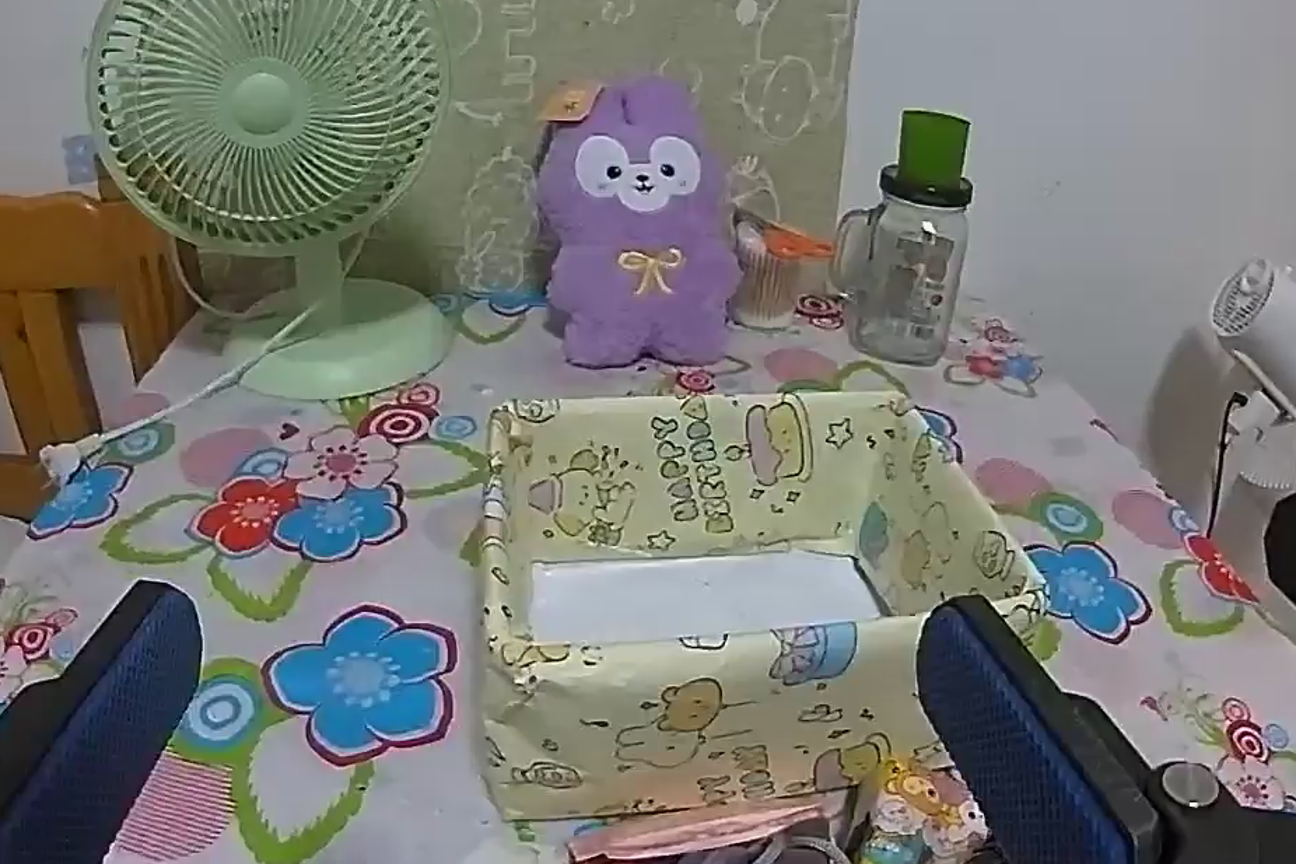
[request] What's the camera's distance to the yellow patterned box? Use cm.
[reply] Approx. 25 cm
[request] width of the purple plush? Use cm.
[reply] Approx. 13 cm
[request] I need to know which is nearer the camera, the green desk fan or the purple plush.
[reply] The green desk fan
